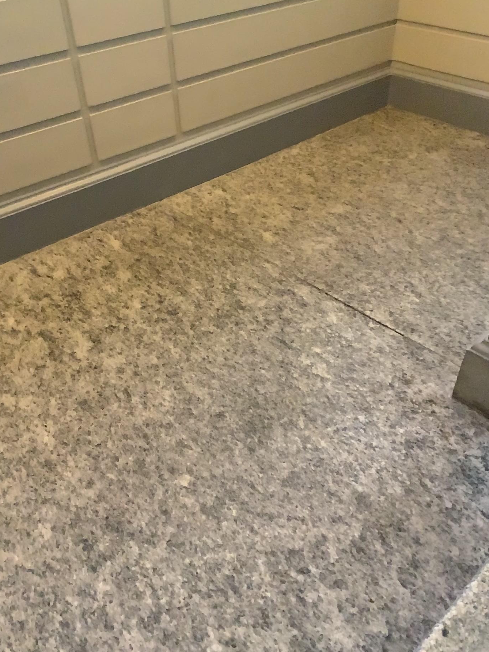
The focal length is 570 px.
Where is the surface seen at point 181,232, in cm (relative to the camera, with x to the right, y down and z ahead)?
(-37, -55, 332)

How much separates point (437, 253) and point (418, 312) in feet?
1.81

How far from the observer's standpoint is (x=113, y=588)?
1701 mm

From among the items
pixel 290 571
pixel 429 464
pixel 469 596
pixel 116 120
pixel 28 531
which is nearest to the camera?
pixel 469 596

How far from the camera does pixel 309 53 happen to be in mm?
4014

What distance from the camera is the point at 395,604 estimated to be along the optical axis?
1648mm

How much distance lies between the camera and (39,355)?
8.26 feet

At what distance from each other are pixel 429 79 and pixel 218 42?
6.25 feet

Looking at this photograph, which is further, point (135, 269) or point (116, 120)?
point (116, 120)

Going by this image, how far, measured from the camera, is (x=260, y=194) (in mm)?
3664

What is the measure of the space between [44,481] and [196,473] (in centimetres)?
54

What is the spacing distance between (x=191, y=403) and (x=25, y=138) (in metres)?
1.68

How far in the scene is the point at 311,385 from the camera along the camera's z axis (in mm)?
2340

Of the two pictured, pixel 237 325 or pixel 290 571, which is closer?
pixel 290 571

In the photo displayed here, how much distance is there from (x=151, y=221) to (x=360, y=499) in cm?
215

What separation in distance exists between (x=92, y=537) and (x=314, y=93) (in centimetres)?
353

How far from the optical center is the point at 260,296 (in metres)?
2.82

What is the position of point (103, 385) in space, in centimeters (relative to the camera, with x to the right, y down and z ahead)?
(-59, 25, 237)

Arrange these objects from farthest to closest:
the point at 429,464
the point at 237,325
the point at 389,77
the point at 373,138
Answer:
1. the point at 389,77
2. the point at 373,138
3. the point at 237,325
4. the point at 429,464

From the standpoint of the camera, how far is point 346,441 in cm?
211

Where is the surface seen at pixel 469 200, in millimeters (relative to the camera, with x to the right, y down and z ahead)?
(1401, -782, 3537)

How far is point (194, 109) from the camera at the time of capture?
140 inches

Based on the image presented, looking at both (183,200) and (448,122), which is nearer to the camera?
(183,200)
